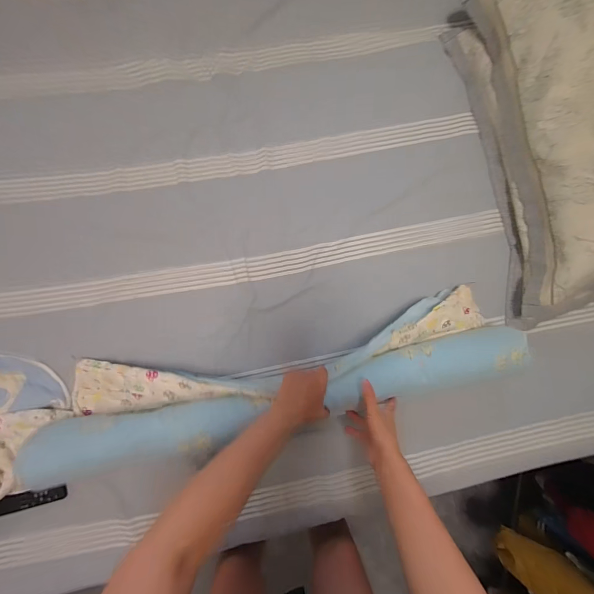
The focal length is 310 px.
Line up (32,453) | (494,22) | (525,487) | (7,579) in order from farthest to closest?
(525,487) → (7,579) → (494,22) → (32,453)

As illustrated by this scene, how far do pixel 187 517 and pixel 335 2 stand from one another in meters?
1.024

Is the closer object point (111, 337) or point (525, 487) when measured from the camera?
point (111, 337)

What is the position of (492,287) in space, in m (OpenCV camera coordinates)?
(0.434, -0.022, 0.675)

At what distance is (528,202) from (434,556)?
0.638 metres

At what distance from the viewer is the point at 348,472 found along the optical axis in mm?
652

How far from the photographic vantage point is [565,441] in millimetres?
660

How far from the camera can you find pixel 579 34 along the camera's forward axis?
0.518 m

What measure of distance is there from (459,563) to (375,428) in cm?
17.0

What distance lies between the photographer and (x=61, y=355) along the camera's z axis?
655 mm

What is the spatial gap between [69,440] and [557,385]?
3.488 ft

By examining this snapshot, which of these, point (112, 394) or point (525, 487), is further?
point (525, 487)

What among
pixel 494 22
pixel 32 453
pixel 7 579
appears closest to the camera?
pixel 32 453

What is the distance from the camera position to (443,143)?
64.1cm

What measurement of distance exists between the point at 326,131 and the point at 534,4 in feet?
1.413

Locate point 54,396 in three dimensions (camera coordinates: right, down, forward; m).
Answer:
(-0.475, 0.196, 0.639)

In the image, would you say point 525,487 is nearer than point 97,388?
No

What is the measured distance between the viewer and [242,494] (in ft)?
1.235

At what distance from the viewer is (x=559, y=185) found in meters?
0.551

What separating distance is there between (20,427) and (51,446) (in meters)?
0.163

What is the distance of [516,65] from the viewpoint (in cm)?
58.0

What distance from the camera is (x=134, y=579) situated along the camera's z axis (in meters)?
0.269

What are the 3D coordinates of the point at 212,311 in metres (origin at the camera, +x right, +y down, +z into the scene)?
(-0.177, 0.030, 0.667)
